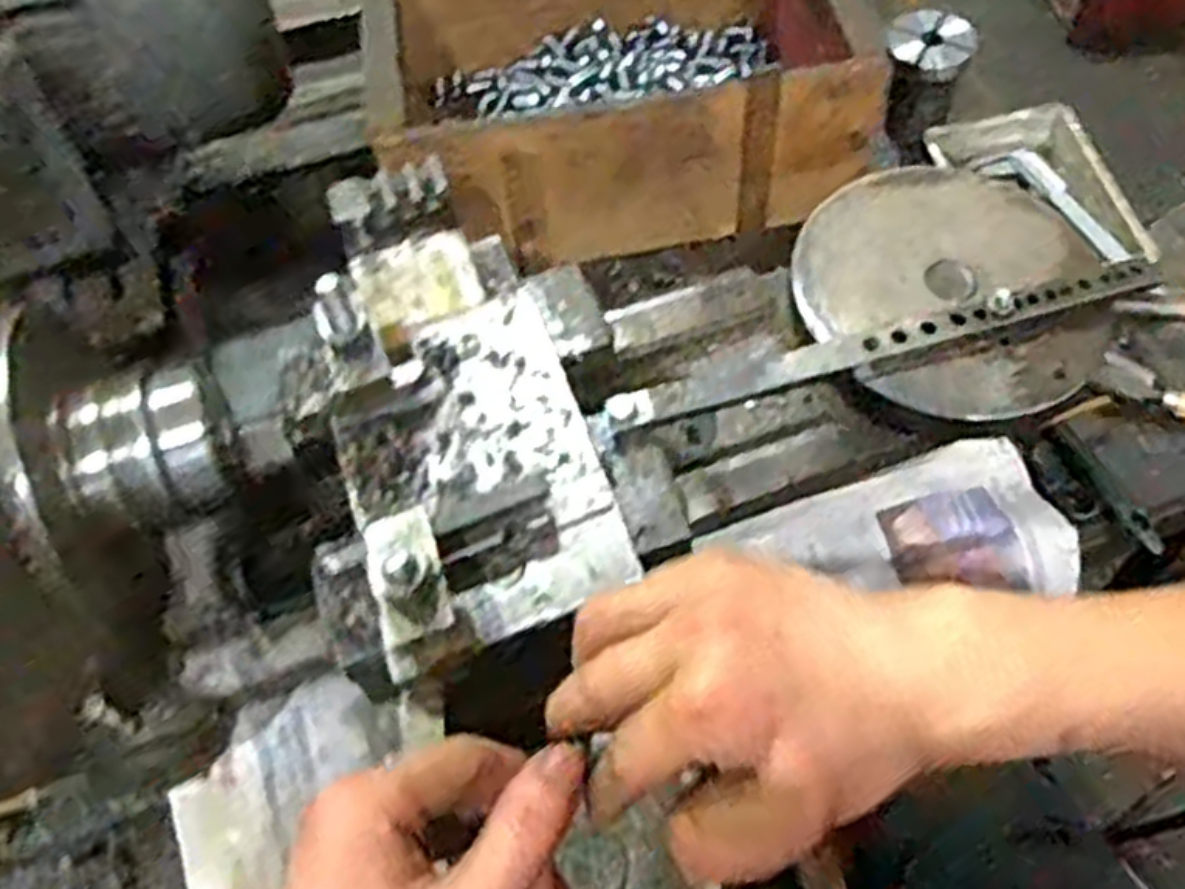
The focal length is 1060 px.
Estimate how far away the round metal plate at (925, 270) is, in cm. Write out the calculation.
Edge pixels: (789, 266), (1102, 266)
Physical size ≈ 18.9 cm
Size in pixels = 1102 − 789 = 313 px
Depth = focal length × physical size ÷ size in pixels = 1060 × 18.9 ÷ 313 = 64.0 cm
